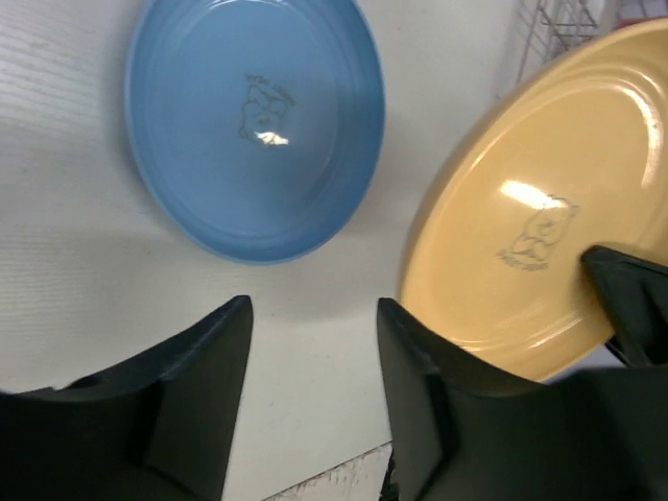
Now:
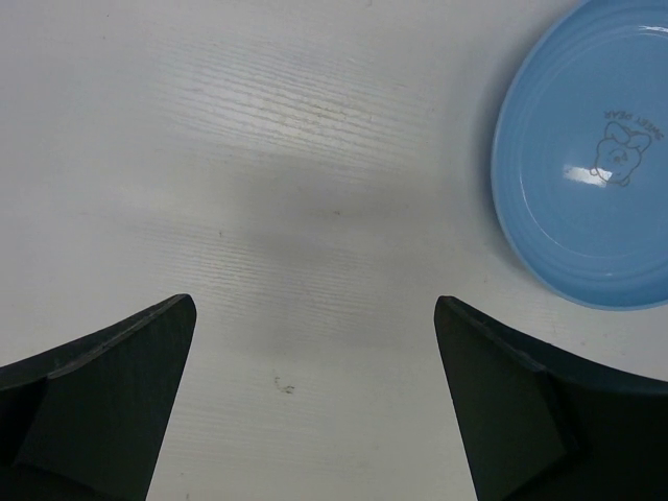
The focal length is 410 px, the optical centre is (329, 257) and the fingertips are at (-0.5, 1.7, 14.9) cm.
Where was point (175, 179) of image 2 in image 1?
out of view
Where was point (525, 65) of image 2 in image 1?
[151, 4]
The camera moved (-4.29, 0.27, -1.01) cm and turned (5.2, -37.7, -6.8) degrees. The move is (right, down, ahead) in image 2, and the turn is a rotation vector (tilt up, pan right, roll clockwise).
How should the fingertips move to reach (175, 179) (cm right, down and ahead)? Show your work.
Match in image 1: out of view, so can't triangulate
Estimated depth ≈ 24.6 cm
Right of the camera = (x - centre x) · depth / focal length = (175 - 329) · 24.6 / 410 = -9.2 cm
Down from the camera = (y - centre y) · depth / focal length = (179 - 257) · 24.6 / 410 = -4.7 cm
Offset = (right, down, depth) - fingertips = (-9.2, -4.7, 24.6) - (-0.5, 1.7, 14.9) = (-8.7, -6.4, 9.7) cm
Between the fingers? no
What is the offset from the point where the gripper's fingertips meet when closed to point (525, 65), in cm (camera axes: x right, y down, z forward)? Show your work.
Match in image 1: (151, 4)
Lens distortion: too large to triangulate
Estimated depth ≈ 23.2 cm
Right of the camera ≈ 11.3 cm
Down from the camera ≈ -11.0 cm
Offset = (right, down, depth) - fingertips = (11.3, -11.0, 23.2) - (-0.5, 1.7, 14.9) = (11.8, -12.7, 8.3) cm
Between the fingers? no
